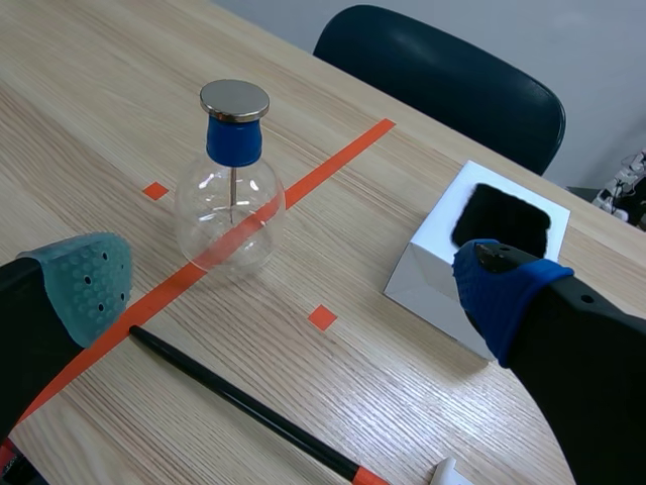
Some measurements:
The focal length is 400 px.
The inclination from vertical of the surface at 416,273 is 1°.
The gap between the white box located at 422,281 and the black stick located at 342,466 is 5.7 inches.
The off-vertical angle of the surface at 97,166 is 90°.
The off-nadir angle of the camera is 40°.
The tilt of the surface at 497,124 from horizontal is 53°.
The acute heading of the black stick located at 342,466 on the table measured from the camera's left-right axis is 30°.
